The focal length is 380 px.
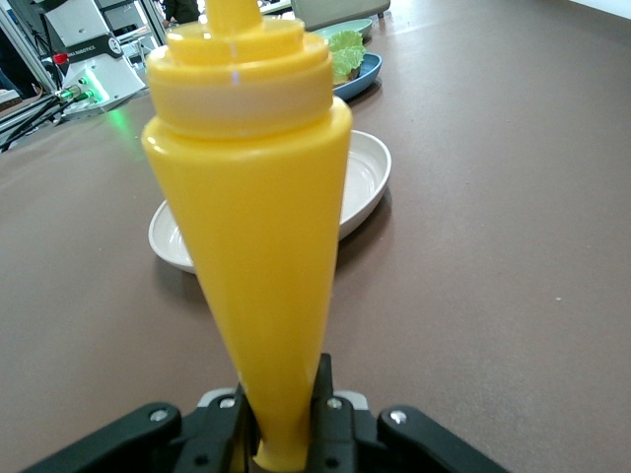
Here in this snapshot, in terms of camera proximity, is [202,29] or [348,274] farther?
[348,274]

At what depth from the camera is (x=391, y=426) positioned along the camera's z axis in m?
0.10

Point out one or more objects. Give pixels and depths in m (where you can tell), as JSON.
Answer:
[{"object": "bottle", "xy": [251, 227], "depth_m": 0.067}, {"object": "beige plate", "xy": [365, 187]}]

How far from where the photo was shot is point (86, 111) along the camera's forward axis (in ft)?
3.12

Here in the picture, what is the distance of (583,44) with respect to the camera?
0.44m

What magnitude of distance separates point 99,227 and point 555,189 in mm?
409

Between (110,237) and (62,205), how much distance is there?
166 mm

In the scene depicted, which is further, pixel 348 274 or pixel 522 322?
pixel 348 274

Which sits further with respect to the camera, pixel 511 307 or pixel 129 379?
pixel 129 379

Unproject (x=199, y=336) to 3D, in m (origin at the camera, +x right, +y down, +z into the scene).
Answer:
(-0.070, 0.058, 0.226)

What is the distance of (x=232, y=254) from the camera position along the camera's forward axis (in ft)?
0.23

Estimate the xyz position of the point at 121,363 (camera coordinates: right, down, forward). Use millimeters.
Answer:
(-117, 74, 225)

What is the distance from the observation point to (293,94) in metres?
0.06

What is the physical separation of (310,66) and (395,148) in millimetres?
308

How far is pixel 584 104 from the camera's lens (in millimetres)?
327

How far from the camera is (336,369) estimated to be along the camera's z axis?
7.21 inches

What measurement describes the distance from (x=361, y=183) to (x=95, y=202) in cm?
33.9

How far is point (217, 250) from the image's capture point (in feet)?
0.23
